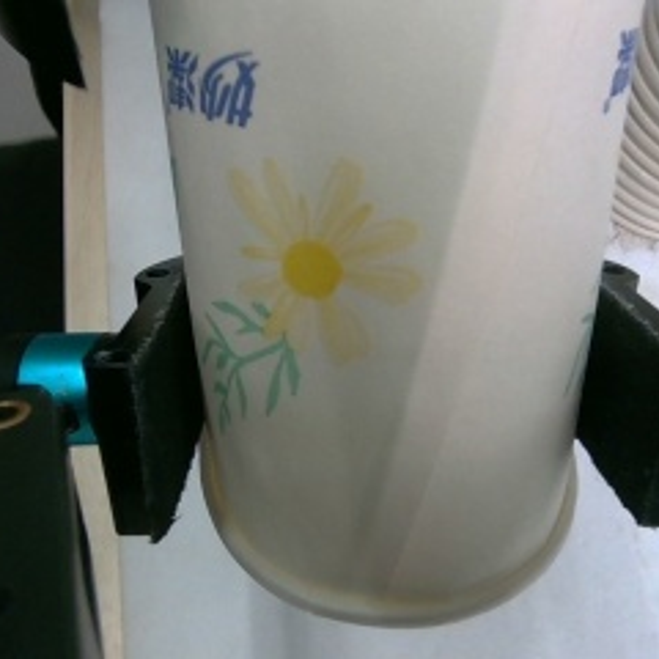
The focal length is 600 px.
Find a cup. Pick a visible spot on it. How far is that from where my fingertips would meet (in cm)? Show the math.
Where the fingertips would meet: pixel (378, 363), depth ≈ 11.2 cm
Cup: pixel (394, 130), depth ≈ 6.2 cm
Forward = object depth − fingertip depth = 6.2 − 11.2 = -5.0 cm
Right of the fingertips ≈ -0.2 cm
Down from the fingertips ≈ -2.7 cm
Distance = √(forward² + right² + down²) = √((-5.0)² + (-0.2)² + (-2.7)²) = 5.7 cm
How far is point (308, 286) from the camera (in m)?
0.07
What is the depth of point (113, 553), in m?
0.16
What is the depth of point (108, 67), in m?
0.22
